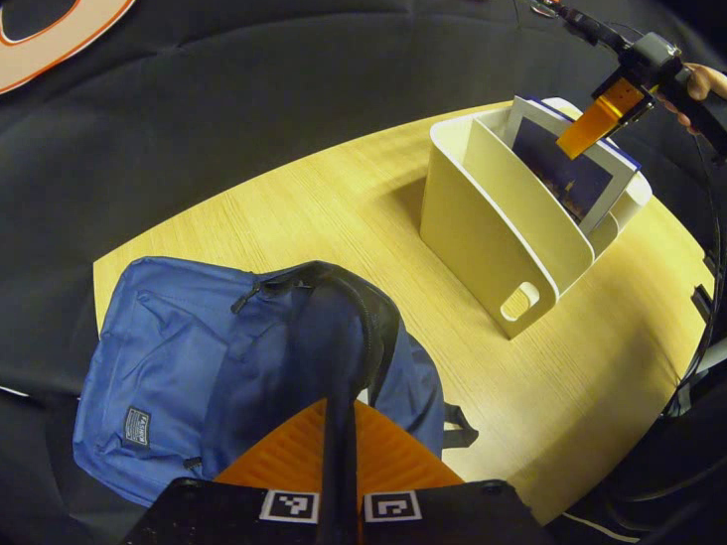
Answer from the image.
Measure how much further back the spot at x=144, y=246 is relative to the schoolbag at x=173, y=362.
[1] 26.1 centimetres
[2] 17.7 centimetres
Answer: 2
Measure how much further back the spot at x=436, y=111 is relative to the spot at x=196, y=178.
[1] 17.6 centimetres
[2] 32.6 centimetres
Answer: 1
Measure how much further back the spot at x=412, y=165 is relative to the spot at x=429, y=312.
[1] 31.2 centimetres
[2] 15.1 centimetres
[3] 64.6 centimetres
[4] 133.5 centimetres
Answer: 2
please estimate depth for the spot at x=551, y=202
[1] 18.1 centimetres
[2] 31.0 centimetres
Answer: 2
